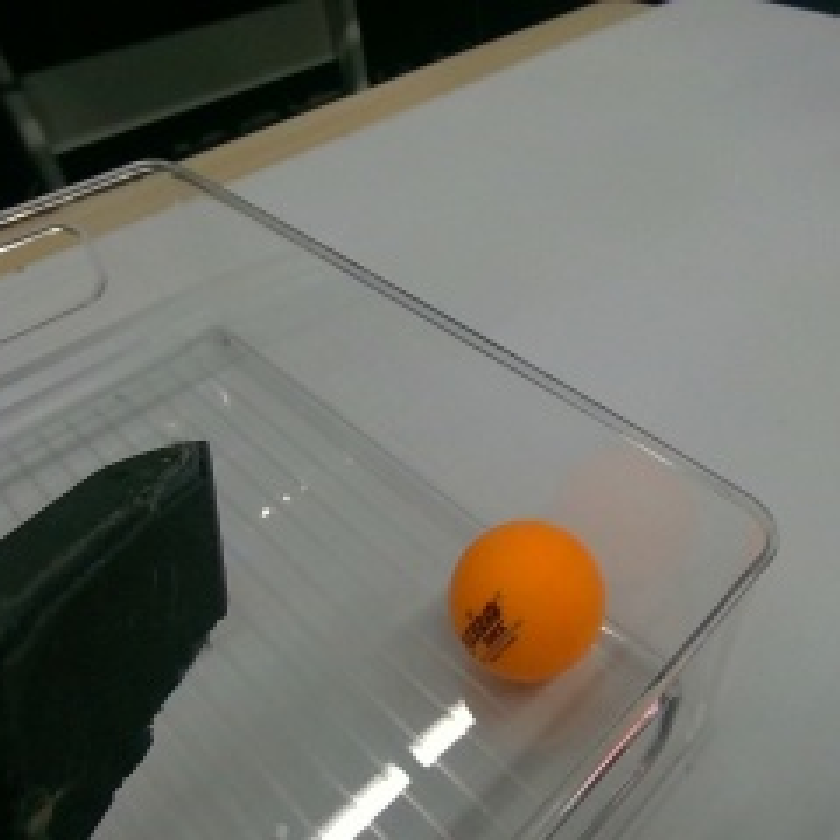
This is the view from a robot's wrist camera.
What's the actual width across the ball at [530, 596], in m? Something like 0.039 meters.
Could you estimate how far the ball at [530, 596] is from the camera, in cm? It's roughly 18.4 centimeters from the lens.
